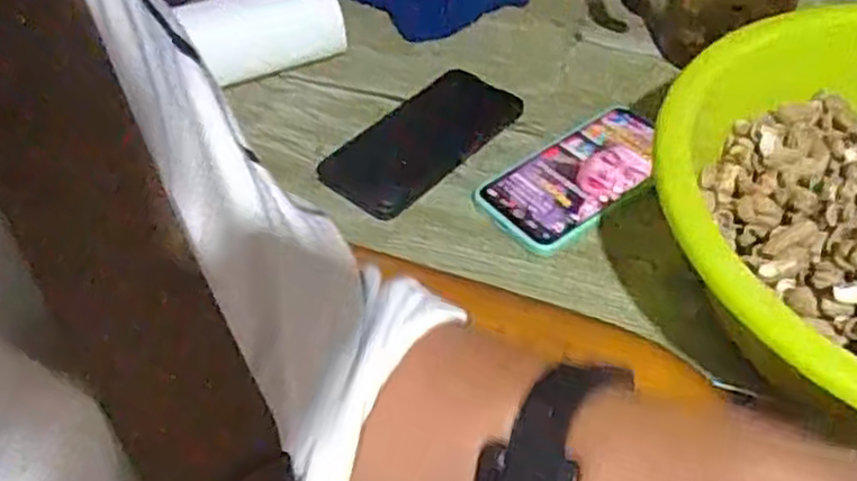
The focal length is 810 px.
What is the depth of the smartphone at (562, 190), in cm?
57.2
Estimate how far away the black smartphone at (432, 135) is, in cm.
61.6
